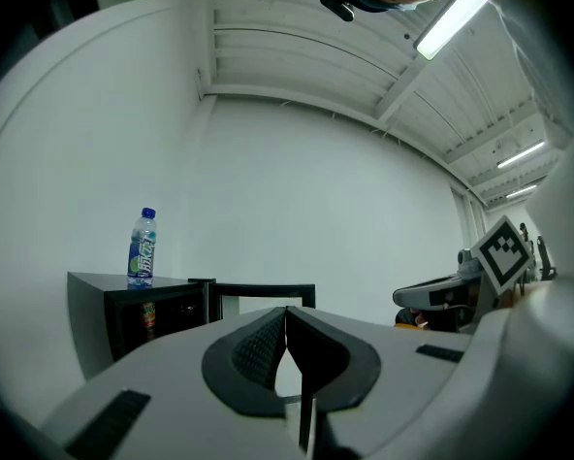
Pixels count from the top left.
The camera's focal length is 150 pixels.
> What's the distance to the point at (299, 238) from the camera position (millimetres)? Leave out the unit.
990
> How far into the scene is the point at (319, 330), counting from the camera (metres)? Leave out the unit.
0.070
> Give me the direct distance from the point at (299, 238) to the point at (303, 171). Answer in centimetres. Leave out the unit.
54.9
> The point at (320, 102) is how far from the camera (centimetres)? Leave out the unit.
122.0
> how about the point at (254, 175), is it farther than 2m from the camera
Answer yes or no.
no
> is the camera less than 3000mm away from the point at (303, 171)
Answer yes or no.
yes
